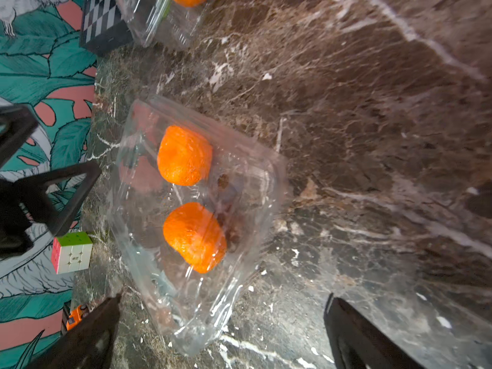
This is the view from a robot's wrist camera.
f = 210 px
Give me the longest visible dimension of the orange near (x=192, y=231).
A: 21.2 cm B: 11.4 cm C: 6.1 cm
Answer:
C
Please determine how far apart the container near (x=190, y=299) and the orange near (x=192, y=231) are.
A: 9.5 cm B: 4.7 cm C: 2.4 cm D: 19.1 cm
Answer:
A
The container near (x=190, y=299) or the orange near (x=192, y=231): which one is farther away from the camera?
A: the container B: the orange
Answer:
A
